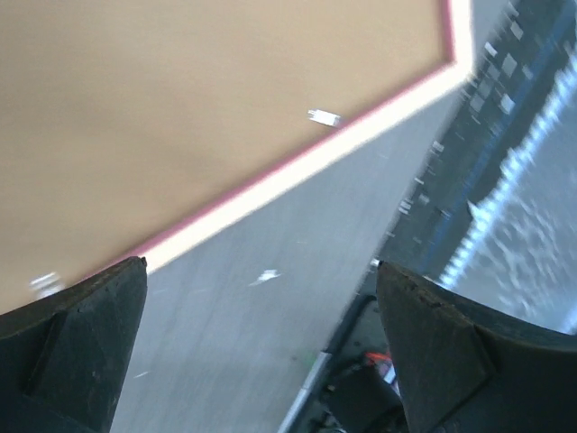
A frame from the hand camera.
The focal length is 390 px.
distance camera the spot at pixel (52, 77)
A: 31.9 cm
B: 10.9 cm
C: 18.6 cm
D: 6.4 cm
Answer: C
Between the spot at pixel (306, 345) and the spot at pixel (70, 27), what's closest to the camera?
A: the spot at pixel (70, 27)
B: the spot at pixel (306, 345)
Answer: A
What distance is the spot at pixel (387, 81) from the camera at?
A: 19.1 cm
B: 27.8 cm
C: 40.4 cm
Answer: B
